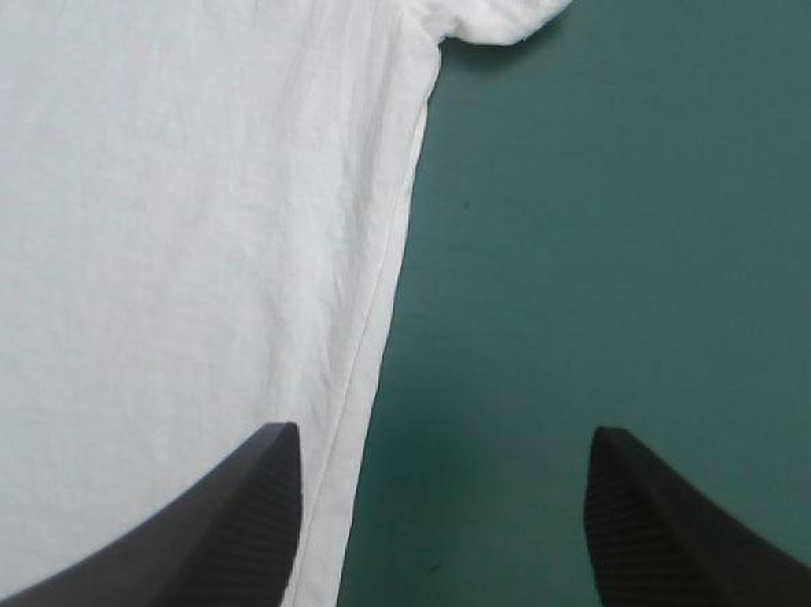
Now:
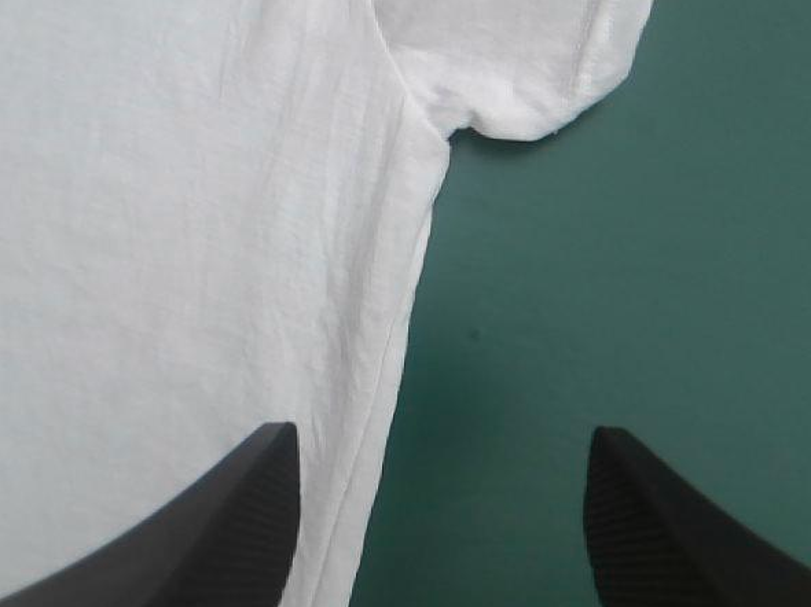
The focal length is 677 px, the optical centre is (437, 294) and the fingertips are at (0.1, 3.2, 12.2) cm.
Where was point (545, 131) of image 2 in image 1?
[516, 35]
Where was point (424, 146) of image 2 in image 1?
[419, 48]
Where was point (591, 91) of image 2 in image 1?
[552, 2]
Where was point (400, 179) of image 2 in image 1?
[400, 78]
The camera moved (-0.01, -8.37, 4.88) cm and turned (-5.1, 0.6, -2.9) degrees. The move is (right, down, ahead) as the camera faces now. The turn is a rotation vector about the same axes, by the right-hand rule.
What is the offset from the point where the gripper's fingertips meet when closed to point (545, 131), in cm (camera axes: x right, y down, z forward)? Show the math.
Same point in image 1: (516, 35)
Lens distortion: small
Without the rotation = (516, 35) rotated by (5.1, -0.6, 2.9) degrees = (527, -32)
Parallax in y = -32 − 131 = -163 px
Pixels from centre = -32 − 294 = -326 px
Depth = (focal length × move down − pixels from centre × move ahead) / parallax = (677 × (-8.37) − (-326) × 4.88) / (-163) = (-5666.49 − (-1590.88)) / (-163) = -4075.61 / (-163) = 25.0 cm
Right of the camera = (x − centre x) × depth / focal length = (545 − 437) × 25.0 / 677 = 4.0 cm
Down from the camera = (y − centre y) × depth / focal length = (131 − 294) × 25.0 / 677 = -6.0 cm
From the fingertips = (right, down, depth) − fingertips = (4.0, -6.0, 25.0) − (0.1, 3.2, 12.2) = (3.9, -9.2, 12.8) cm
Between the fingers? no
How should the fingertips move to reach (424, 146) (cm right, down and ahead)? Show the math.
Same point in image 1: (419, 48)
Lens distortion: small
Without the rotation = (419, 48) rotated by (5.1, -0.6, 2.9) degrees = (426, -24)
Parallax in y = -24 − 146 = -170 px
Pixels from centre = -24 − 294 = -318 px
Depth = (focal length × move down − pixels from centre × move ahead) / parallax = (677 × (-8.37) − (-318) × 4.88) / (-170) = (-5666.49 − (-1551.84)) / (-170) = -4114.65 / (-170) = 24.2 cm
Right of the camera = (x − centre x) × depth / focal length = (424 − 437) × 24.2 / 677 = -0.5 cm
Down from the camera = (y − centre y) × depth / focal length = (146 − 294) × 24.2 / 677 = -5.3 cm
From the fingertips = (right, down, depth) − fingertips = (-0.5, -5.3, 24.2) − (0.1, 3.2, 12.2) = (-0.6, -8.5, 12.0) cm
Between the fingers? no
